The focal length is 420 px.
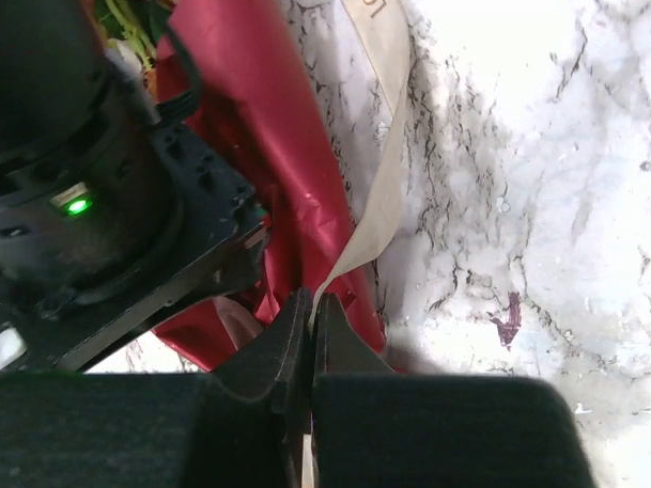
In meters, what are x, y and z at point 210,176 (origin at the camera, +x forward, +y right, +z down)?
(0.156, -0.043, -0.025)

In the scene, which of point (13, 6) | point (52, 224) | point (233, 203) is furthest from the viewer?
point (233, 203)

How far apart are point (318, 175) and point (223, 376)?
107 mm

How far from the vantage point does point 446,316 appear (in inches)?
8.27

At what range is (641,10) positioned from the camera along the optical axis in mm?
165

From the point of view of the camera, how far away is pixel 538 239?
189mm

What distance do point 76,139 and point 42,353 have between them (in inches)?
2.63

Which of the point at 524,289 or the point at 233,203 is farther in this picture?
the point at 524,289

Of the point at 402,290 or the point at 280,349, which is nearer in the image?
the point at 280,349

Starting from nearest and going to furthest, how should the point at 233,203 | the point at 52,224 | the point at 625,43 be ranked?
the point at 52,224 → the point at 233,203 → the point at 625,43

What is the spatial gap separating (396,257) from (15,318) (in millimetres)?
159

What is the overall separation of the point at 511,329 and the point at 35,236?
191 mm

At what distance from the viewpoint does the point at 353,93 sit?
8.53 inches

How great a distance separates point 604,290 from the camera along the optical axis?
0.181 m

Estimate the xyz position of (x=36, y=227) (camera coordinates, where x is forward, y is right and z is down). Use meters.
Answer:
(0.098, -0.067, -0.004)

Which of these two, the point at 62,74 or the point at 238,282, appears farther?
the point at 238,282

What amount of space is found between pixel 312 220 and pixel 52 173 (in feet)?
0.313

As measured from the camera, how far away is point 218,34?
0.152 meters

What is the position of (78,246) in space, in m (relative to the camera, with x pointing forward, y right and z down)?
(0.109, -0.064, 0.001)

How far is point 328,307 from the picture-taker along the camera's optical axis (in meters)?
0.122

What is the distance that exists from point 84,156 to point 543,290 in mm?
187

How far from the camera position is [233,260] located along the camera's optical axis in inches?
7.60

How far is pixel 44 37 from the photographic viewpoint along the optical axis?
0.078m
